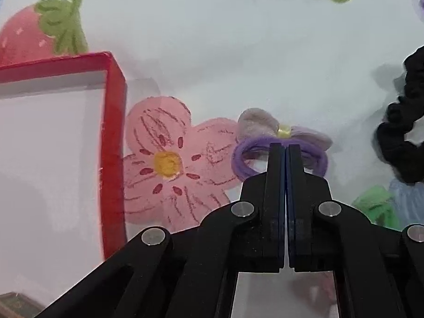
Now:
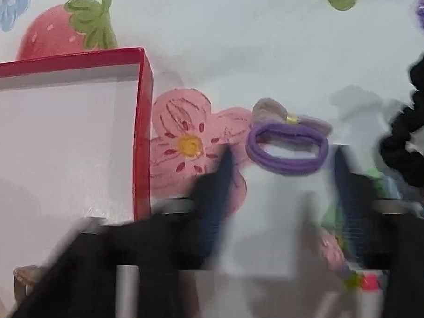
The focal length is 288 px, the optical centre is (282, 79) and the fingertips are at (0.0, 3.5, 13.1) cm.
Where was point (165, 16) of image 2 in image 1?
[140, 13]
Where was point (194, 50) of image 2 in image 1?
[171, 52]
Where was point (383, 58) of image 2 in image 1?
[386, 54]
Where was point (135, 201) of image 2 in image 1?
[104, 229]
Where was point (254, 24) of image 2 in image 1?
[241, 19]
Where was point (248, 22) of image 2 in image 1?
[233, 17]
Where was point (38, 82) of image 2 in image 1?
[9, 92]
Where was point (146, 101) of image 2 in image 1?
[116, 113]
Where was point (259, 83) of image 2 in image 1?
[247, 87]
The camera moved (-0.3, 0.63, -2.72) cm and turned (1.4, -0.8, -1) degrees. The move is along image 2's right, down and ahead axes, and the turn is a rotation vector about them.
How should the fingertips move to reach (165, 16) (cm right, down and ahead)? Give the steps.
Same point in image 1: (140, 13)
Lens distortion: too large to triangulate
Depth by eye: about 19.9 cm
Right of the camera: about -8.8 cm
Down from the camera: about -4.7 cm
Offset = (right, down, depth) - fingertips = (-8.8, -4.7, 19.9) - (0.0, 3.5, 13.1) = (-8.8, -8.2, 6.8) cm
Would the fingertips close on that exact spot? no
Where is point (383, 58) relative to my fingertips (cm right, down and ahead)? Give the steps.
Same point in image 1: (386, 54)
Lens distortion: small
With the camera's turn undone = (386, 54) rotated by (-1.4, 0.8, 1) degrees = (391, 63)
Parallax in x = 391 - 383 = 8 px, too small to triangulate
Depth by eye: about 22.9 cm
Right of the camera: about 8.4 cm
Down from the camera: about -1.8 cm
Offset = (right, down, depth) - fingertips = (8.4, -1.8, 22.9) - (0.0, 3.5, 13.1) = (8.4, -5.3, 9.8) cm
Would the fingertips close on that exact spot? no
